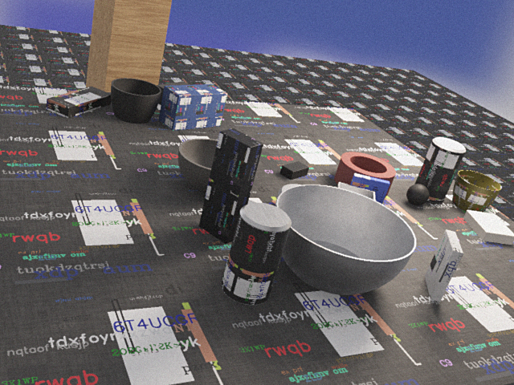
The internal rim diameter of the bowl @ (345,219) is 7.9 inches.
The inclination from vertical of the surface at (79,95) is 90°.
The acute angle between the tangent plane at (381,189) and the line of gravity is 0°.
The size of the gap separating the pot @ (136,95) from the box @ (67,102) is 0.9 inches.
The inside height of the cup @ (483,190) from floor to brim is 2.1 inches.
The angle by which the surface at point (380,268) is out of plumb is 3°.
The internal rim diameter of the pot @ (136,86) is 3.8 inches.
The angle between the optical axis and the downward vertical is 64°.
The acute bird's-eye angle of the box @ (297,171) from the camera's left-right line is 48°.
